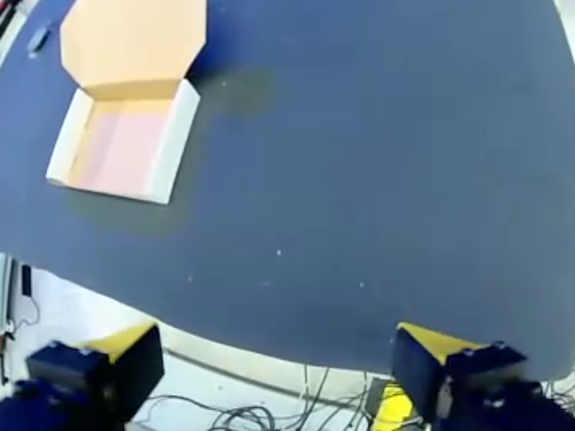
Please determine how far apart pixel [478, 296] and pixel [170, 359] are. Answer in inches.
40.4 inches

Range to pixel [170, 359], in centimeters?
102.7 centimeters

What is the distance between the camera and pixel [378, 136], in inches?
13.1 inches

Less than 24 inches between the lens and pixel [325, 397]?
nope

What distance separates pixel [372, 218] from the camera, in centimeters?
32.0 centimeters

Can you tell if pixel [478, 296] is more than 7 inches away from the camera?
yep

